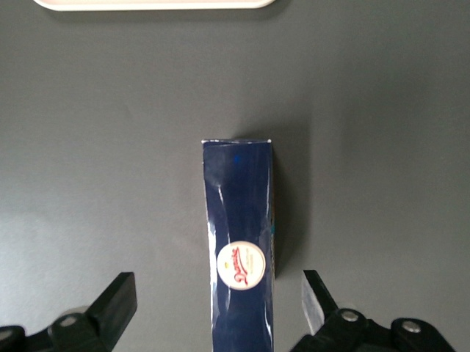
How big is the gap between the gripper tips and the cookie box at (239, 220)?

3.4 cm.

